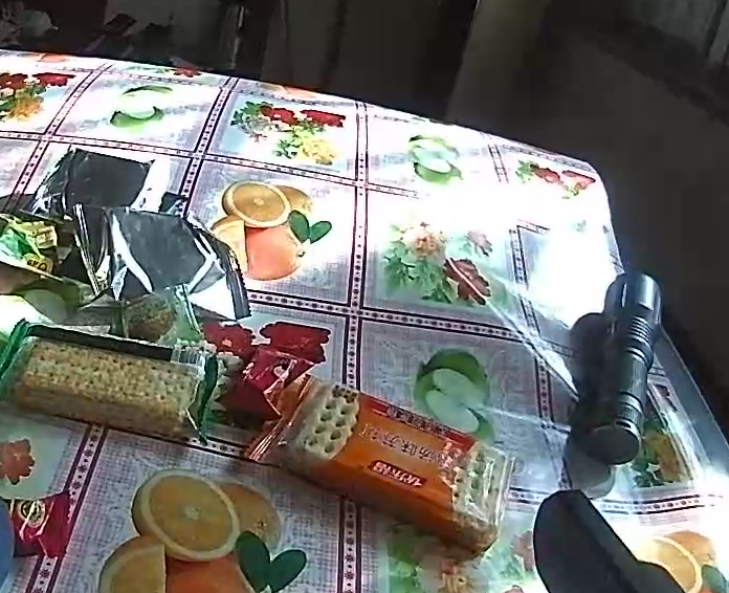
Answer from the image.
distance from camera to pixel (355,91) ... 2.27m
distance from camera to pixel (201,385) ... 0.31m
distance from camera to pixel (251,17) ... 2.09m
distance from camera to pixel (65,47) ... 2.07m
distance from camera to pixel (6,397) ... 0.27m
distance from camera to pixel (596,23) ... 1.85m
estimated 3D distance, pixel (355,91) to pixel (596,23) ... 0.90m
